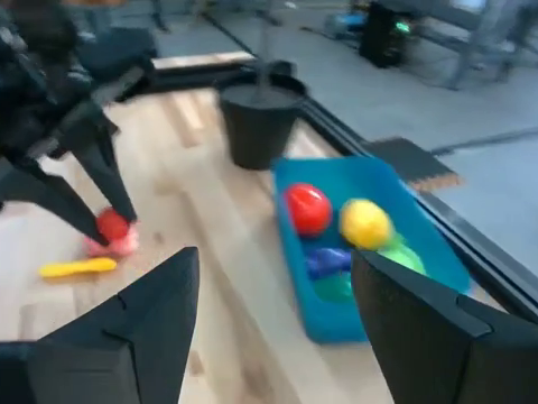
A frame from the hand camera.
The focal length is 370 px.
Operator: Fingertips to the fruit at (x=308, y=202), what's the distance (metres)? Tell me briefly.
Robot: The fruit at (x=308, y=202) is located 0.262 meters from the end effector's fingertips.
